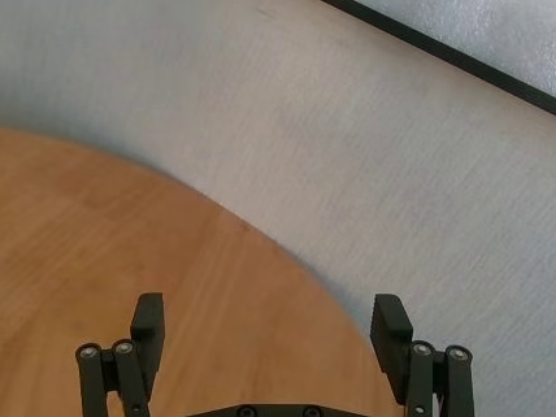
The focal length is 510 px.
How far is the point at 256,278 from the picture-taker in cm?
48.1

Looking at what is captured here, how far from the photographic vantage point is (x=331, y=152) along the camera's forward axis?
0.49 m

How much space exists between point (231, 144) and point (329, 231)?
13.4cm

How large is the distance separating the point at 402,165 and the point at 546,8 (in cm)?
16.6

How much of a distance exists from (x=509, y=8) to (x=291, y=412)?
369mm

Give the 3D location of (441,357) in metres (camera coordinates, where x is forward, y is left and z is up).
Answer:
(0.149, -0.045, -0.041)

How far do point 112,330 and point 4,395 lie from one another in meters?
0.08

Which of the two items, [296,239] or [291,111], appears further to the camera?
[296,239]

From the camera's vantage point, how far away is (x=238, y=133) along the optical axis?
52.5cm

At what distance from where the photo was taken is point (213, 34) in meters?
0.50

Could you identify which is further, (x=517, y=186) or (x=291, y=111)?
(x=291, y=111)

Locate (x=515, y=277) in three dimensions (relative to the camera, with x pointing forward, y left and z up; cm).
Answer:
(46.9, -20.6, -5.9)

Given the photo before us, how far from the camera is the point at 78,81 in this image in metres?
0.58

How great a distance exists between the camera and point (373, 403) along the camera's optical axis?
1.355 feet

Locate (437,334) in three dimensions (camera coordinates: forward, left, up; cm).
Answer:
(51.6, -15.2, -12.0)

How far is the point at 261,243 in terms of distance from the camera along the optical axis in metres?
0.53

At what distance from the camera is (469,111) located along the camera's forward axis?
43.7 cm

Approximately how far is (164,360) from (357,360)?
172mm

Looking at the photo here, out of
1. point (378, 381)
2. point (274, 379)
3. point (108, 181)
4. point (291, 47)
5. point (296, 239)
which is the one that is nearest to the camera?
point (274, 379)

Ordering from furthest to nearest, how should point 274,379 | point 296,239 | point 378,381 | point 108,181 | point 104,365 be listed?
point 296,239, point 108,181, point 378,381, point 274,379, point 104,365

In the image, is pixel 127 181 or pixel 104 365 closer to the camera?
pixel 104 365

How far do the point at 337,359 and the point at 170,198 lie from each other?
0.754 feet

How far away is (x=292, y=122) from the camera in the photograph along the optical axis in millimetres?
499
